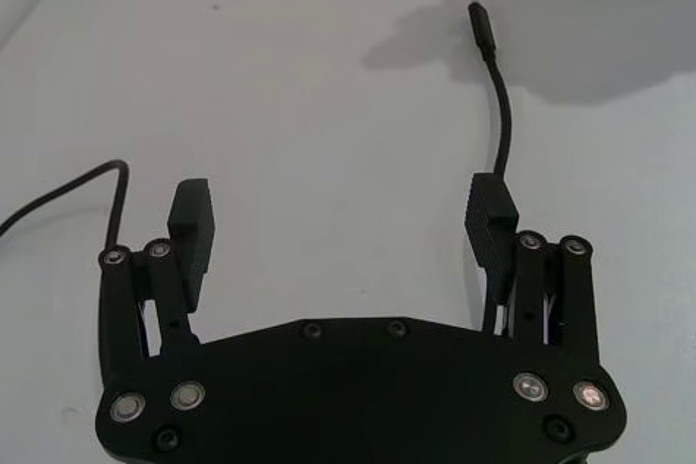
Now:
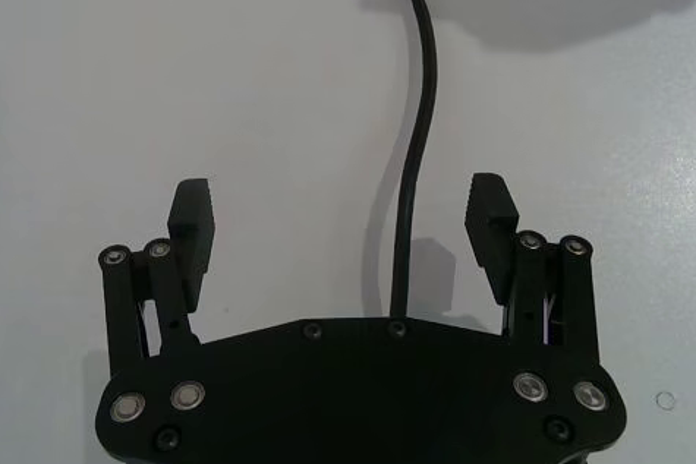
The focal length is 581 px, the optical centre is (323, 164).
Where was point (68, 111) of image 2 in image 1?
[233, 160]
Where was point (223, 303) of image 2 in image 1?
[358, 289]
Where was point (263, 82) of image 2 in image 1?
[380, 134]
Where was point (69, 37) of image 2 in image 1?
[232, 109]
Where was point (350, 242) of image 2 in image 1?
[453, 242]
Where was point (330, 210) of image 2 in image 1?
[436, 220]
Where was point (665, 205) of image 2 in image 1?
[695, 207]
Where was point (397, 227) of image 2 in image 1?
hidden
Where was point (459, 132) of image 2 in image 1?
[531, 162]
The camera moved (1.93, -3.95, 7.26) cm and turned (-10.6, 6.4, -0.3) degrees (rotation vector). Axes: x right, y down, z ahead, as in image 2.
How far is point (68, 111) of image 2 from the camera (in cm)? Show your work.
Same point in image 1: (233, 160)
Lens distortion: small
With the camera's turn undone = (233, 160) rotated by (10.6, -6.4, 0.3) degrees = (163, 49)
Shift in x = 163 − 68 = 95 px
Pixels from centre = 163 − 323 = -160 px
Depth = (focal length × move right − pixels from centre × move ahead) ÷ shift = (581 × 1.93 − (-160) × 7.26) ÷ 95 = (1121.33 − (-1161.6)) ÷ 95 = 2282.93 ÷ 95 = 24.0 cm
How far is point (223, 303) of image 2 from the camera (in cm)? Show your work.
Same point in image 1: (358, 289)
Lens distortion: small
With the camera's turn undone = (358, 289) rotated by (10.6, -6.4, 0.3) degrees = (292, 180)
Shift in y = 180 − 303 = -123 px
Pixels from centre = 180 − 164 = 16 px
Depth = (focal length × move down − pixels from centre × move ahead) ÷ shift = (581 × (-3.95) − 16 × 7.26) ÷ (-123) = (-2294.95 − 116.16) ÷ (-123) = -2411.11 ÷ (-123) = 19.6 cm
